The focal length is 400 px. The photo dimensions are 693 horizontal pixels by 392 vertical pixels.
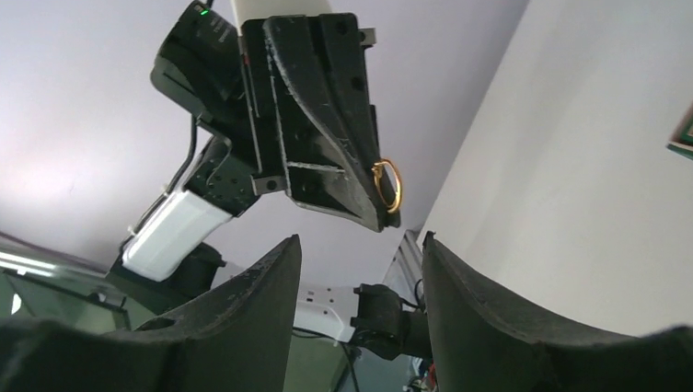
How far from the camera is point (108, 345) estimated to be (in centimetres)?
4.2

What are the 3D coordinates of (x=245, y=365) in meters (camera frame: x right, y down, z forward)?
(-0.021, 0.035, 0.081)

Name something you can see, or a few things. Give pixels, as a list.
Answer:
- ring [387,186]

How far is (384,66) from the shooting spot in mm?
734

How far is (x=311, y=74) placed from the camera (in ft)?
0.652

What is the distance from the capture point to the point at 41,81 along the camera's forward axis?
2.289 ft

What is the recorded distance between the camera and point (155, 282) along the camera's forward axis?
1.558 ft

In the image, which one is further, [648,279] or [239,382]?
[648,279]

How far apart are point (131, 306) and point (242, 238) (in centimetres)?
24.3

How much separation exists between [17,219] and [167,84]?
72.1 centimetres

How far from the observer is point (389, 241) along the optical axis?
0.871m

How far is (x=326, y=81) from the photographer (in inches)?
7.87

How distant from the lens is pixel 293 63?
198 millimetres

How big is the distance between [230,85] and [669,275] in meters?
0.363

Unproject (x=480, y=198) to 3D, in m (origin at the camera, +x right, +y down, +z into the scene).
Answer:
(0.211, 0.004, 0.615)

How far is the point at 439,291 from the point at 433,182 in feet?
2.378

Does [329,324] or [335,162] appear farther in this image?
[329,324]

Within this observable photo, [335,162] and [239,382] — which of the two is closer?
[239,382]
